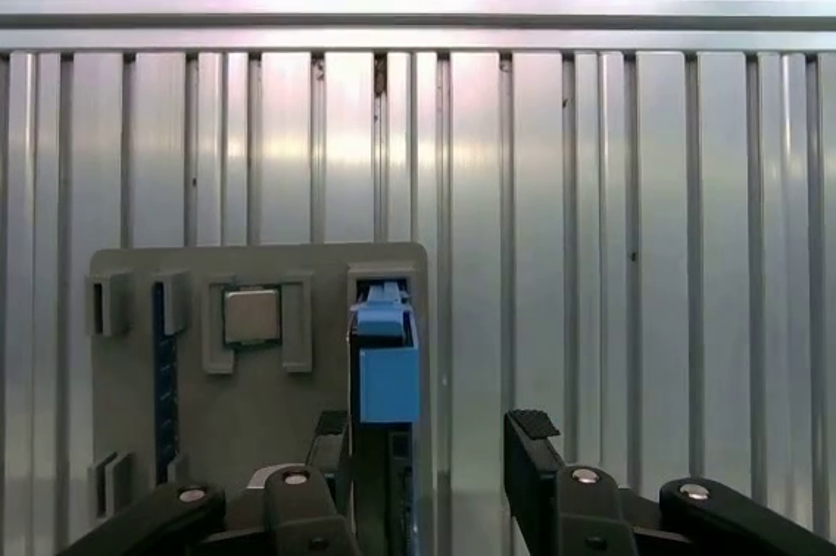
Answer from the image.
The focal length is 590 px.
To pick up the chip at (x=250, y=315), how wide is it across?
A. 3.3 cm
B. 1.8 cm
A

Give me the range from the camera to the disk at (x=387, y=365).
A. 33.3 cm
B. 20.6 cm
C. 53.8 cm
B

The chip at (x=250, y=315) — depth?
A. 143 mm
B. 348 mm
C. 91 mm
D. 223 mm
B

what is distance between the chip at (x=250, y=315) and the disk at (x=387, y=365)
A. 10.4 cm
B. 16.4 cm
B

